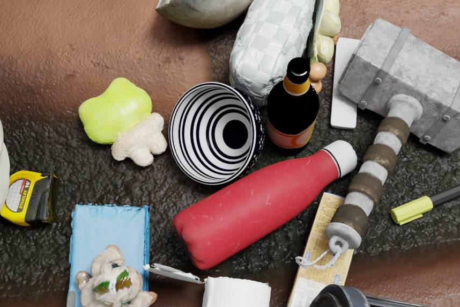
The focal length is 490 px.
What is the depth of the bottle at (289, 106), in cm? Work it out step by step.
Edges: (305, 58), (281, 153)
Actual size across the line of sight ≈ 11.2 cm
Apparent size = √((305 − 281)² + (153 − 58)²) = 98 px
Depth = focal length × actual size / apparent size = 490 × 11.2 / 98 = 56.0 cm
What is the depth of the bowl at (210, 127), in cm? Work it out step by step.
Edges: (215, 82), (215, 185)
Actual size across the line of sight ≈ 12.7 cm
Apparent size = 185 − 82 = 103 px
Depth = focal length × actual size / apparent size = 490 × 12.7 / 103 = 60.4 cm
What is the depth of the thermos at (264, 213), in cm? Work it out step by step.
Edges: (185, 246), (353, 149)
Actual size across the line of sight ≈ 23.3 cm
Apparent size = √((353 − 185)² + (246 − 149)²) = 194 px
Depth = focal length × actual size / apparent size = 490 × 23.3 / 194 = 58.9 cm
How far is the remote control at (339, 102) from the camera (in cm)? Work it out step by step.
Edges: (347, 38), (343, 129)
Actual size across the line of sight ≈ 12.3 cm
Apparent size = √((347 − 343)² + (129 − 38)²) = 91 px
Depth = focal length × actual size / apparent size = 490 × 12.3 / 91 = 66.2 cm
